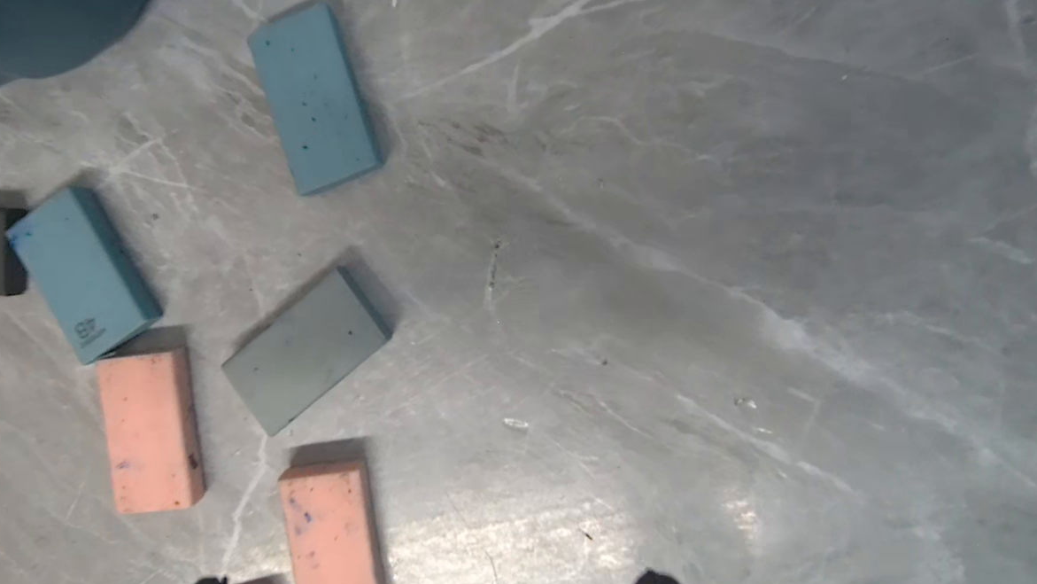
the pink eraser at [156, 473] width estimate (cm): 3
sensor-to-grey-blue eraser at [327, 137] distance (cm): 17
